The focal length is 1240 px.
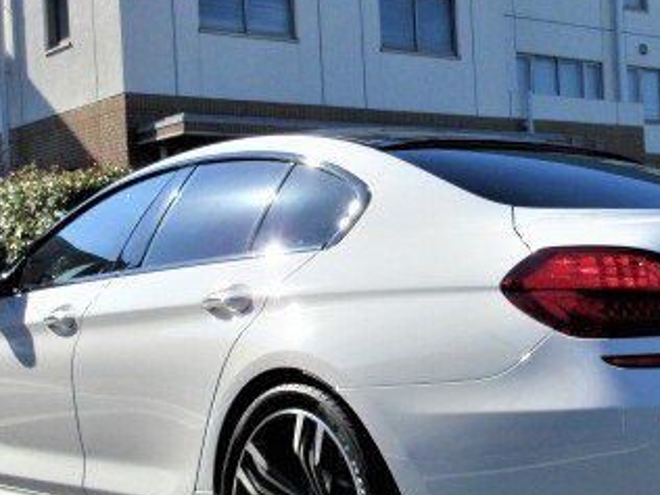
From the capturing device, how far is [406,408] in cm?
317

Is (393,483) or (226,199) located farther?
(226,199)

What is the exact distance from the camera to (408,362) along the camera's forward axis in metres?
3.20

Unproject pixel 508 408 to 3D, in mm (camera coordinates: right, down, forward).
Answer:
(432, 390, 2967)

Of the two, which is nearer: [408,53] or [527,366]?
[527,366]

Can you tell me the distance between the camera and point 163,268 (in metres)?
4.25

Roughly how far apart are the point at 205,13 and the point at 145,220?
1401 cm

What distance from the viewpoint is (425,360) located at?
3163mm

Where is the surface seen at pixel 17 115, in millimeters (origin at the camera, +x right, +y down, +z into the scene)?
(-4888, -2058, 20237)

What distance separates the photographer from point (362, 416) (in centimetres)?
328

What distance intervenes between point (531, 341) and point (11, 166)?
18.2m

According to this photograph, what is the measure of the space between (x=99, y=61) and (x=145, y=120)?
123 cm

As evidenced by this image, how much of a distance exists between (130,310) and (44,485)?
0.89 meters

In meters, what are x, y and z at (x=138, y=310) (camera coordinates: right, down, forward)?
(-0.63, 0.21, 4.19)

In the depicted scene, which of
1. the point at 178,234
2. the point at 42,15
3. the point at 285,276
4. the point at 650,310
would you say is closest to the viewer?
the point at 650,310

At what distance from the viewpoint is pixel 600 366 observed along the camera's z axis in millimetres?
2869

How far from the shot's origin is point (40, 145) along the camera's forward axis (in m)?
19.5

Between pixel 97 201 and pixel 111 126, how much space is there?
1277 centimetres

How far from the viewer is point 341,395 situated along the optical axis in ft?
11.0

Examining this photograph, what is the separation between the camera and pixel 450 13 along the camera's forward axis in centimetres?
2068

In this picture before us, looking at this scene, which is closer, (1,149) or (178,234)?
(178,234)

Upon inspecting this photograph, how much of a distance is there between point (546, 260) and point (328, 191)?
970 mm

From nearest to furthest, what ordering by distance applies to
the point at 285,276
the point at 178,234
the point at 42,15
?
the point at 285,276 < the point at 178,234 < the point at 42,15
